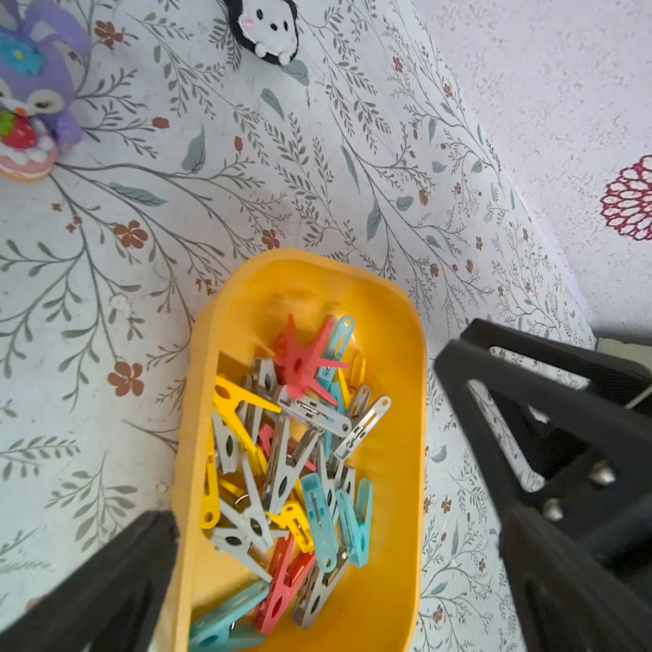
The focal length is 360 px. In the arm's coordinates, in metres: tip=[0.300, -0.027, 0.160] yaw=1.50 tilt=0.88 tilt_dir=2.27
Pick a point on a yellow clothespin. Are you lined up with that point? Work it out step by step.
Yellow clothespin: pixel (230, 395)
Where the gripper would land if lowered straight down: (169, 436)
Error right in the image ~ 0.024 m
Error up in the image ~ 0.023 m
Image right, in the arm's axes = (cos(yaw), sin(yaw)) = (cos(1.50), sin(1.50)) = (0.071, 0.997)
Image up, in the arm's axes = (-sin(yaw), cos(yaw)) = (-0.997, 0.071)
Move = error right * image right + error up * image up = 0.024 * (0.071, 0.997) + 0.023 * (-0.997, 0.071) = (-0.021, 0.026) m
New position = tip + move = (0.300, -0.027) + (-0.021, 0.026) = (0.279, -0.001) m
Distance to move = sqrt((-0.021)**2 + 0.026**2) = 0.033 m
Lined up (within 0.02 m)? 0.033 >= 0.02, so no
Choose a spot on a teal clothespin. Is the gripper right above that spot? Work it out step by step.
Teal clothespin: pixel (244, 601)
Where the gripper would land if lowered straight down: (169, 436)
Error right in the image ~ 0.042 m
Error up in the image ~ -0.095 m
Image right, in the arm's axes = (cos(yaw), sin(yaw)) = (cos(1.50), sin(1.50)) = (0.071, 0.997)
Image up, in the arm's axes = (-sin(yaw), cos(yaw)) = (-0.997, 0.071)
Move = error right * image right + error up * image up = 0.042 * (0.071, 0.997) + (-0.095) * (-0.997, 0.071) = (0.098, 0.035) m
New position = tip + move = (0.300, -0.027) + (0.098, 0.035) = (0.398, 0.008) m
Distance to move = sqrt(0.098**2 + 0.035**2) = 0.104 m
Lined up (within 0.02 m)? 0.104 >= 0.02, so no
